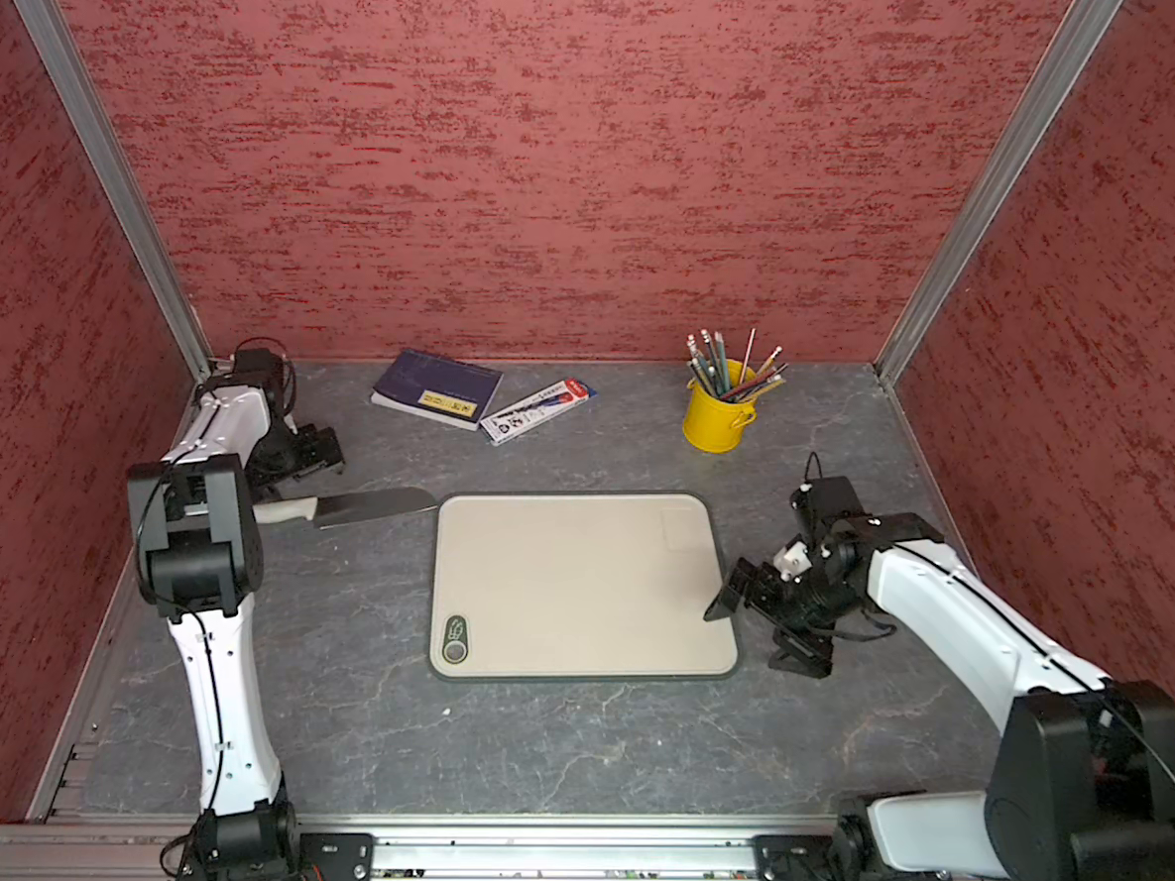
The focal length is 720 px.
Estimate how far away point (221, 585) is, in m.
0.62
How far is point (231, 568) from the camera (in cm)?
61.8
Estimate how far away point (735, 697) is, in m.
0.88
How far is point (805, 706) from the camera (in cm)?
87.7
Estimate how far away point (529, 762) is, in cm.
83.2
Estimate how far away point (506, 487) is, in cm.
107.7
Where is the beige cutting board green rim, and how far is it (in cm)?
(525, 588), 95.9 cm
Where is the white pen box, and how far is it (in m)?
(555, 400), 1.168 m
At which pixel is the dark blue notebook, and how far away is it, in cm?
(454, 393), 117.5 cm
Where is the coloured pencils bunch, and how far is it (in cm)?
(708, 360), 107.4 cm
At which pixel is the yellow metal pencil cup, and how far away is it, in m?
(714, 425), 1.071 m
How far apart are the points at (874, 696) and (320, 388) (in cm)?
91.8
